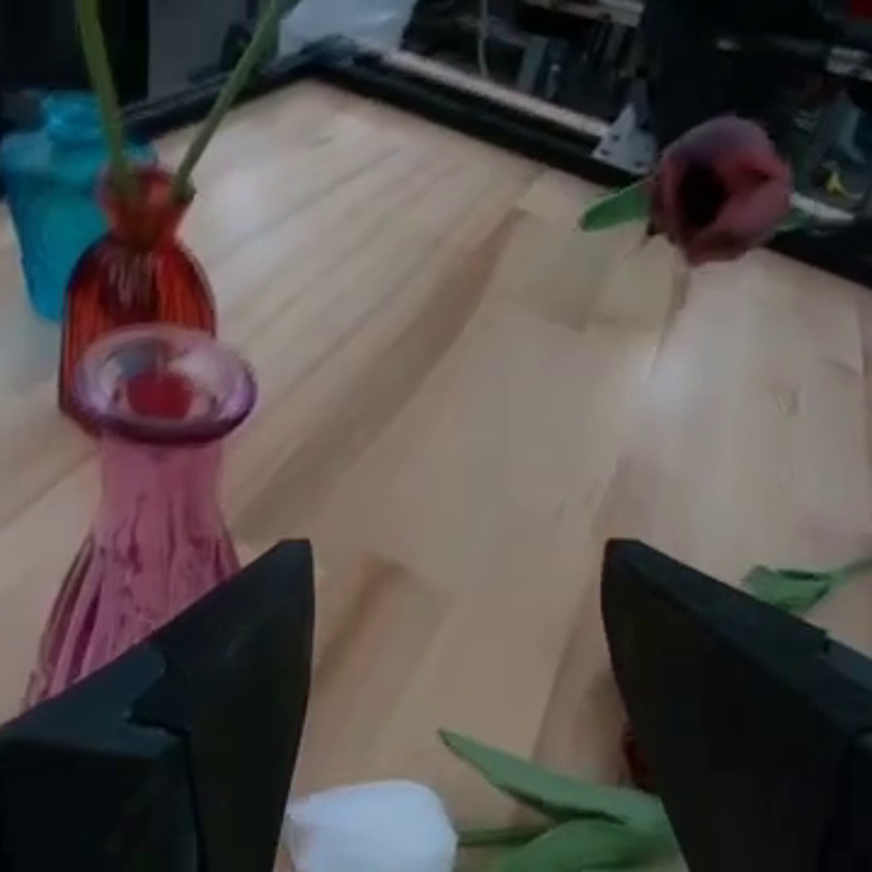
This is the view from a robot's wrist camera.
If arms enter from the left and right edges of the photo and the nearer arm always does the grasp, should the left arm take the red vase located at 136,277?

Yes.

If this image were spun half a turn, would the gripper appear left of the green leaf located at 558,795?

No.

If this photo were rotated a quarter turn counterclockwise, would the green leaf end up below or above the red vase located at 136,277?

Above.

